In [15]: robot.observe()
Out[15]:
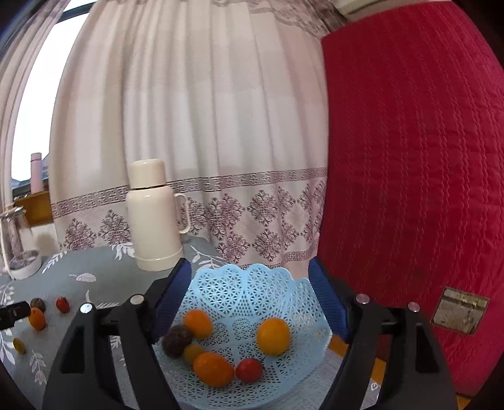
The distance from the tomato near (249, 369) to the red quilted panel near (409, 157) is 900 mm.
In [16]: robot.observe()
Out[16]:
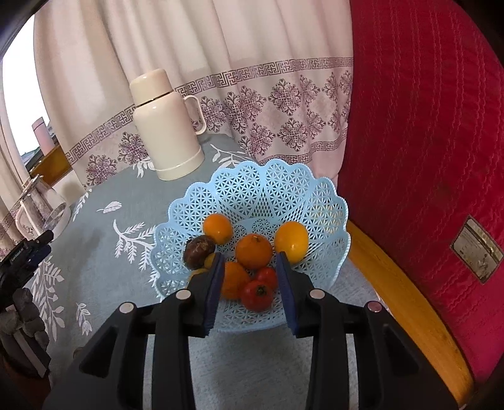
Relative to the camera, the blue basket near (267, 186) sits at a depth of 267 mm.
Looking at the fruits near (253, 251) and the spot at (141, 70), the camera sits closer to the fruits near (253, 251).
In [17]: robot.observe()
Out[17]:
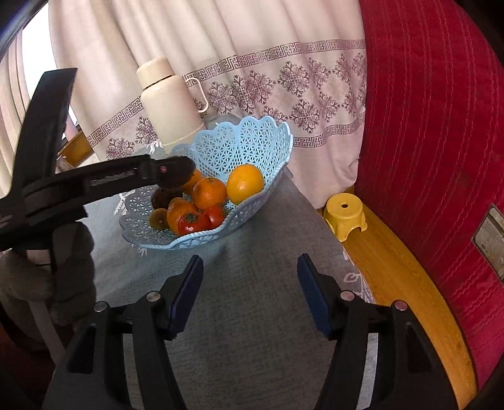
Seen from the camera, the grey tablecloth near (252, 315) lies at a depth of 117 mm.
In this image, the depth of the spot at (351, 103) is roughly 698 mm.
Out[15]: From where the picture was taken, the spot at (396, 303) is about 593 mm away.
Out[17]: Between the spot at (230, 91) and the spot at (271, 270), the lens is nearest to the spot at (271, 270).
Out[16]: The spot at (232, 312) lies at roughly 160 mm from the camera.
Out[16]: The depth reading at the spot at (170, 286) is 170 mm.
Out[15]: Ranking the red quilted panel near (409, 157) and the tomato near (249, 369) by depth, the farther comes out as the red quilted panel.
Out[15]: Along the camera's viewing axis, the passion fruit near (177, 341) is 156 mm out.
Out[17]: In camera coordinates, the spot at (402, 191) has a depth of 690 mm.
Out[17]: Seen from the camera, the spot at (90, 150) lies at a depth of 595 mm.
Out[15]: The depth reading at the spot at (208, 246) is 532 mm.
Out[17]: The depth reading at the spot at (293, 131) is 766 mm.
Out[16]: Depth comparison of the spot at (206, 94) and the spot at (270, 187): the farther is the spot at (206, 94).
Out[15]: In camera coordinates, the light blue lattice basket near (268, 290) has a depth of 255 mm.
